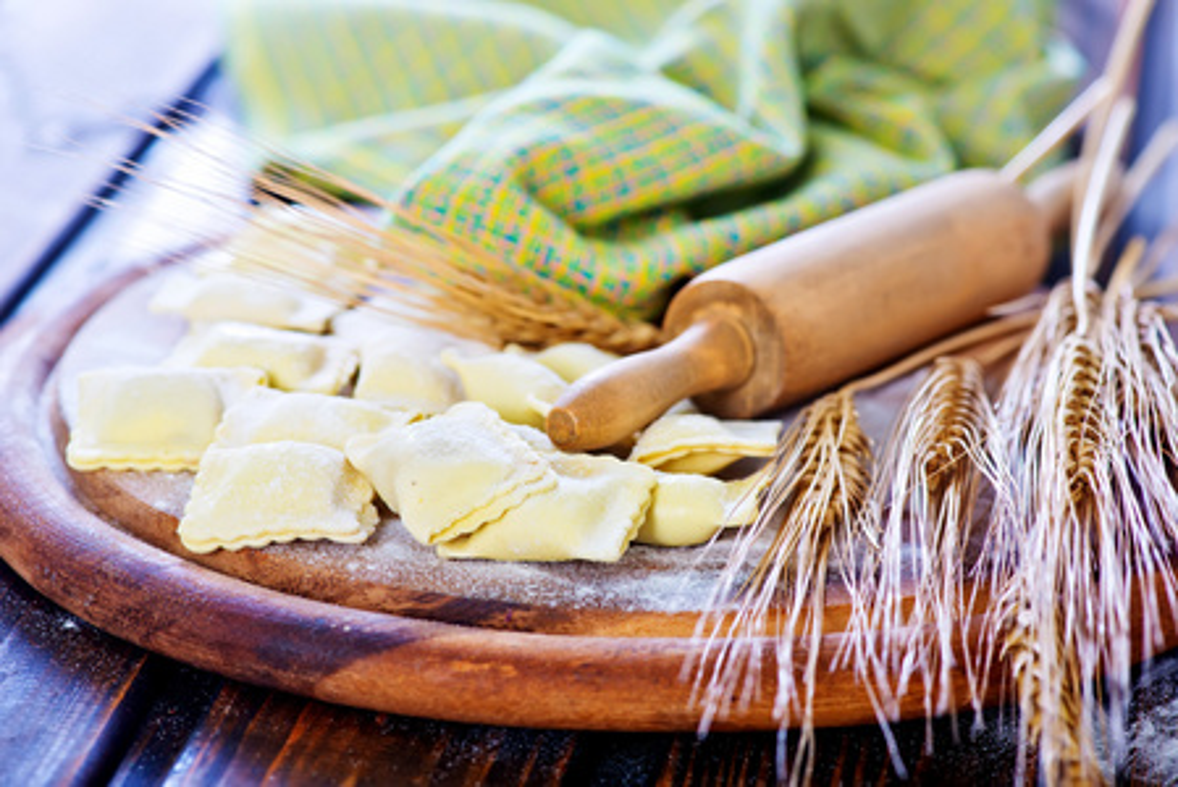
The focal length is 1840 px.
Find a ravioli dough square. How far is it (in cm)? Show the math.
Pixel: (568, 515)
Edge pixels: (439, 554), (654, 484)
Span in the image = √((654 − 439)² + (554 − 484)²) = 226 px
Actual span ≈ 5.7 cm
Distance from the camera = focal length × actual span ÷ span in the image = 1840 × 5.7 ÷ 226 = 46.4 cm
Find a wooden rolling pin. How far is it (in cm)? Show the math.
Pixel: (827, 302)
Edge pixels: (549, 428), (1069, 198)
Span in the image = √((1069 − 549)² + (428 − 198)²) = 569 px
Actual span ≈ 16.8 cm
Distance from the camera = focal length × actual span ÷ span in the image = 1840 × 16.8 ÷ 569 = 54.3 cm
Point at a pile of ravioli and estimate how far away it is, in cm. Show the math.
Pixel: (392, 436)
Edge pixels: (77, 384), (754, 494)
Span in the image = √((754 − 77)² + (494 − 384)²) = 686 px
Actual span ≈ 18.6 cm
Distance from the camera = focal length × actual span ÷ span in the image = 1840 × 18.6 ÷ 686 = 49.9 cm
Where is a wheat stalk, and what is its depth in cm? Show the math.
Pixel: (384, 253)
Edge pixels: (116, 163), (646, 347)
Span in the image = √((646 − 116)² + (347 − 163)²) = 561 px
Actual span ≈ 17.3 cm
Distance from the camera = focal length × actual span ÷ span in the image = 1840 × 17.3 ÷ 561 = 56.7 cm
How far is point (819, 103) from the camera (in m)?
0.682
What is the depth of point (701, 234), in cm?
58.3
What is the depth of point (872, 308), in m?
0.548
